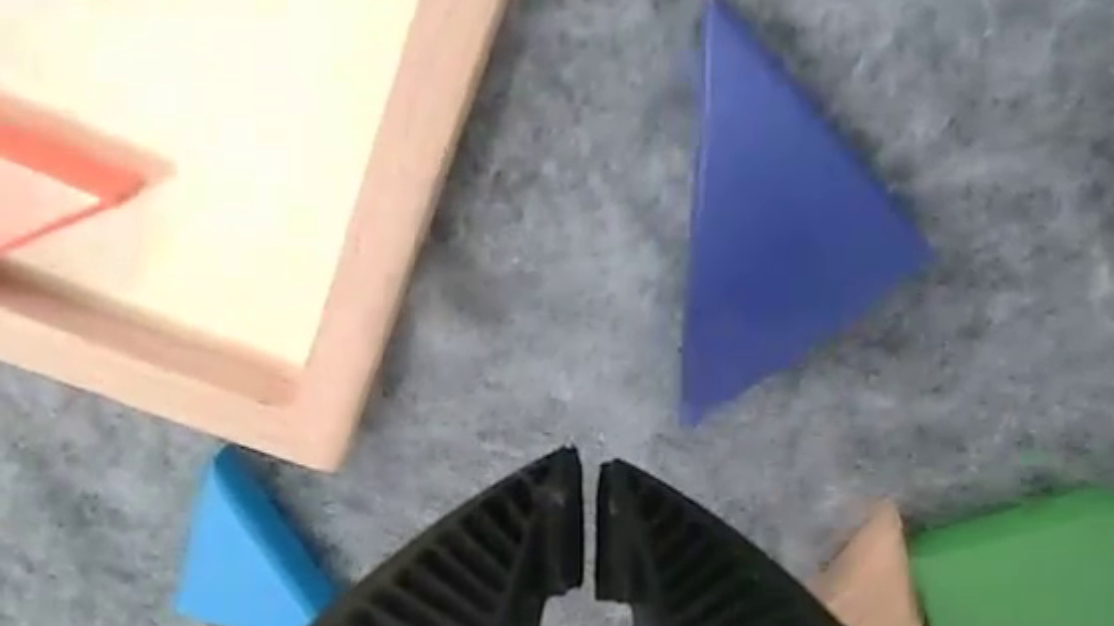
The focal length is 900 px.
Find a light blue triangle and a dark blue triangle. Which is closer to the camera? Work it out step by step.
Light blue triangle: pixel (246, 557), depth ≈ 15.9 cm
Dark blue triangle: pixel (782, 240), depth ≈ 13.2 cm
Depths: 13.2 < 15.9
Closer: dark blue triangle
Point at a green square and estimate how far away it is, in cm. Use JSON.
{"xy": [1035, 587], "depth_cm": 15.7}
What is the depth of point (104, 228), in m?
0.140
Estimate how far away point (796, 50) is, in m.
0.126
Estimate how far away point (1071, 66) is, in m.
0.126
